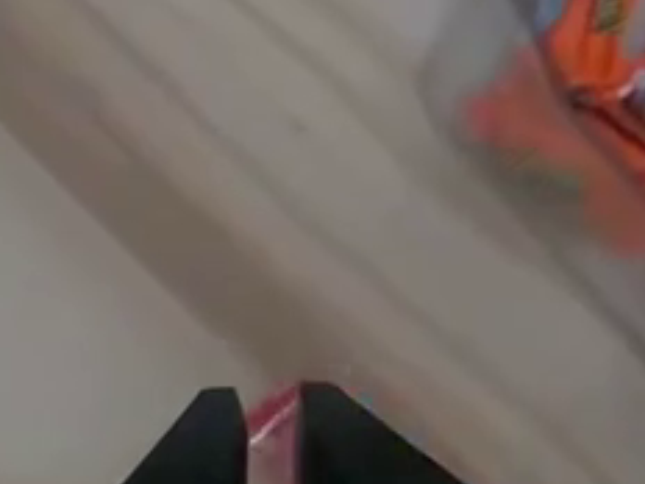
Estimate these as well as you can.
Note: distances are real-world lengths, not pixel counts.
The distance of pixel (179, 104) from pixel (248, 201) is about 42 mm.
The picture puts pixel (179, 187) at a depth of 307 mm.
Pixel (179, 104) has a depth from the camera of 313 mm.
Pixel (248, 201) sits 309 mm from the camera.
